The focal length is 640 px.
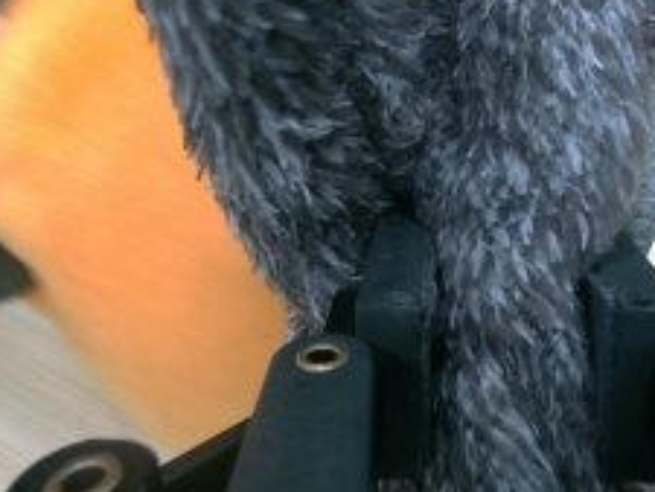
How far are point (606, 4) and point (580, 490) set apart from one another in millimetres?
61

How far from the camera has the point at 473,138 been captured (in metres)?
0.082

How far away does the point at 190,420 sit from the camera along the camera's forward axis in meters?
0.148

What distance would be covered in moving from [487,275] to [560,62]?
0.029 m

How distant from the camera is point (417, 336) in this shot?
7.3cm

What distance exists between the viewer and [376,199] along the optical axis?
0.303 ft

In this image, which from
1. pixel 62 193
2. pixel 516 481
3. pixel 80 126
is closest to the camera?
pixel 516 481

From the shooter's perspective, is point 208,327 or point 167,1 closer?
point 167,1

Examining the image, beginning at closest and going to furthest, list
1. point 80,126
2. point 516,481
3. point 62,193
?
point 516,481 < point 80,126 < point 62,193

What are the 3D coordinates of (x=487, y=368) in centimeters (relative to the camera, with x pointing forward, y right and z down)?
(7.5, 1.9, 1.5)

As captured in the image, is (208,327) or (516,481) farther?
(208,327)

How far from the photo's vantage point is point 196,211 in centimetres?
11.4

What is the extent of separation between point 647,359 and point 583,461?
15 mm

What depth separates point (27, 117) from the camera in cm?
12.2

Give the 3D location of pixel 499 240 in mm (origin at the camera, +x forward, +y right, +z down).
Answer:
(77, 21, -1)

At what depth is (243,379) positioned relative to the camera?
0.137m

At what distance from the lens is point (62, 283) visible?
14.5cm

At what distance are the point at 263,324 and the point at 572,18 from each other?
3.15 inches

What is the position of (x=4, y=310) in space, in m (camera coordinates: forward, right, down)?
(0.232, -0.105, 0.021)

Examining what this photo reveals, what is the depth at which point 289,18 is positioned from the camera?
3.08 inches

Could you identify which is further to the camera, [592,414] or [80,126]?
[80,126]

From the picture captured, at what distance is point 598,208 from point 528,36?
0.024m
